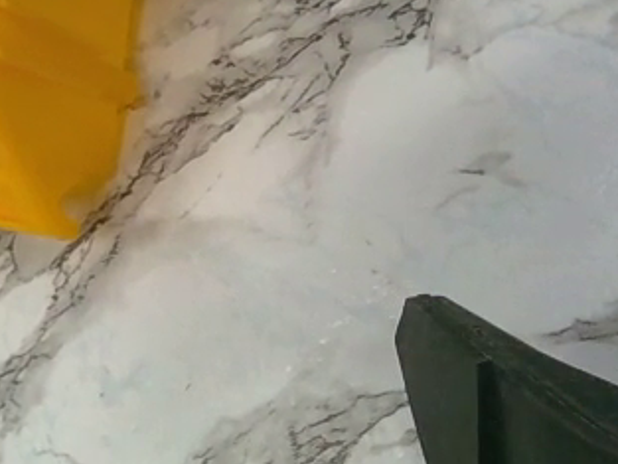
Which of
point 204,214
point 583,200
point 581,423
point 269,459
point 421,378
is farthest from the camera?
point 204,214

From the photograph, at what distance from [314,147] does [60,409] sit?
13.3 cm

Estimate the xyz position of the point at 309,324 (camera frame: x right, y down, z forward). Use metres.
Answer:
(0.000, 0.028, 0.237)

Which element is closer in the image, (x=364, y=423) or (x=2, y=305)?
(x=364, y=423)

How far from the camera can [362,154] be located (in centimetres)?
24.0

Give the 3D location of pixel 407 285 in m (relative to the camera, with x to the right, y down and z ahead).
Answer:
(0.027, 0.015, 0.225)

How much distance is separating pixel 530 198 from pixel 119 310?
14.3cm

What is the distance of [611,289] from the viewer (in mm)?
201

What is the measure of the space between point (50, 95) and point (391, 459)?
14.9 centimetres

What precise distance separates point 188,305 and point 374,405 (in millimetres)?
72

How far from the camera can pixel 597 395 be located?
98 millimetres

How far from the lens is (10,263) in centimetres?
30.2

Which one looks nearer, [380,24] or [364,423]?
[364,423]

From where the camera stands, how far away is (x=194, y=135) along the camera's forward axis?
270 millimetres

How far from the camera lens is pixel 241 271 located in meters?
0.25

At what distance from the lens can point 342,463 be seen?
0.22m

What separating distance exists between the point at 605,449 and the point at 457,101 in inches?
6.30

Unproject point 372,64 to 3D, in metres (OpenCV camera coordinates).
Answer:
(0.019, -0.052, 0.244)

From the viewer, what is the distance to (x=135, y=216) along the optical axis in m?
0.28

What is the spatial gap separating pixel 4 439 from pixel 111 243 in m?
0.09

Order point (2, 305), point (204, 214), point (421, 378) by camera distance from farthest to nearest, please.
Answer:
point (2, 305) → point (204, 214) → point (421, 378)

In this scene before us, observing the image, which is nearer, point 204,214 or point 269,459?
point 269,459

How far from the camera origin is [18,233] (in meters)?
0.30
